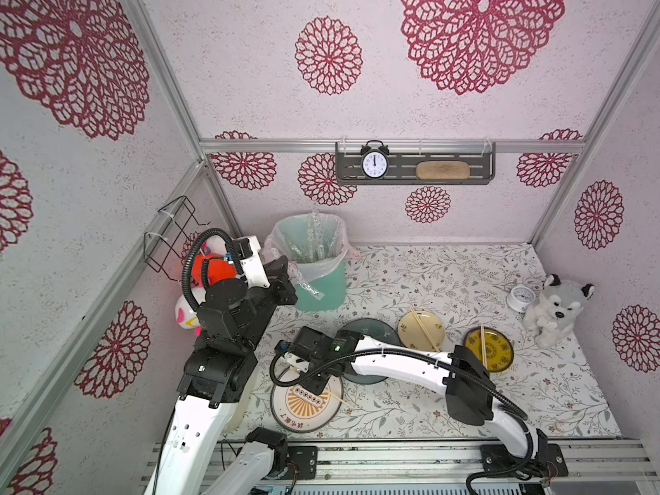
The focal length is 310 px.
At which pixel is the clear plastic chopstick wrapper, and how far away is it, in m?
(317, 294), 0.667 m
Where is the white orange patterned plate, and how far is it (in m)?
(295, 406), 0.839 m
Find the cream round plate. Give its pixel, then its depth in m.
(411, 334), 0.971 m
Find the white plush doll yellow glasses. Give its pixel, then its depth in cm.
(188, 318), 80.9 cm
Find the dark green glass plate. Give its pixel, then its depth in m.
(375, 329), 0.987 m
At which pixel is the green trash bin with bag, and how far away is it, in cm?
(316, 249), 93.1 cm
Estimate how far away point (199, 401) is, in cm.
41.6
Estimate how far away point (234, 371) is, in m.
0.435
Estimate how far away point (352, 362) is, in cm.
56.8
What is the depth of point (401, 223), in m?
1.216
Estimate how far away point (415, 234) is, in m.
1.253
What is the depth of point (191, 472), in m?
0.394
